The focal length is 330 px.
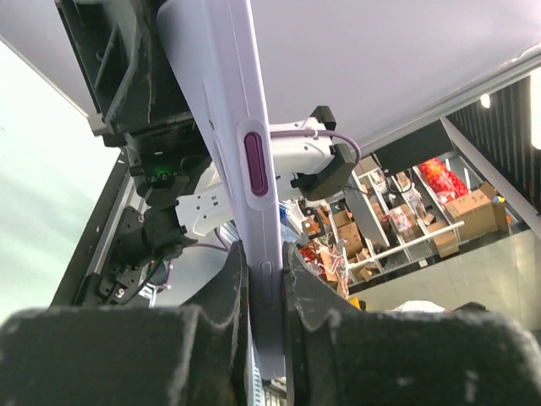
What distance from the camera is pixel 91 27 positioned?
0.600 feet

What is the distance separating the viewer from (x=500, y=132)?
3927 mm

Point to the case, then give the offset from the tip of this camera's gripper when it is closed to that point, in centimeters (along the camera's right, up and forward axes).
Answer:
(246, 144), offset (-0.6, 3.5, -5.6)

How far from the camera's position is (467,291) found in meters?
4.151

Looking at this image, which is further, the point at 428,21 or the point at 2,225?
the point at 428,21

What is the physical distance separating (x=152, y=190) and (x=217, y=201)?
196 millimetres

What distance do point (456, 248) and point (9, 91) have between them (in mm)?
4482

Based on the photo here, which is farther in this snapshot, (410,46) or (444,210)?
(444,210)

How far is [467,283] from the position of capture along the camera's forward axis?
412.8 cm

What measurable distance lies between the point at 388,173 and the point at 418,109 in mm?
273

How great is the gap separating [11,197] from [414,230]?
13.938 ft

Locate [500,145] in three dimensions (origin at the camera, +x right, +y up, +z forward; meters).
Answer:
(2.826, 0.745, 4.078)

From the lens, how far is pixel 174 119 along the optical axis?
0.203 meters

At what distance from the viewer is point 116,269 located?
0.547m

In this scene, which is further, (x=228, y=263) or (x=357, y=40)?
(x=357, y=40)

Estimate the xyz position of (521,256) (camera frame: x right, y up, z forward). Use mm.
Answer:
(3012, -619, 3960)

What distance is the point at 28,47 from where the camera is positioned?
62.6 cm

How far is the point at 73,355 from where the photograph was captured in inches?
1.24
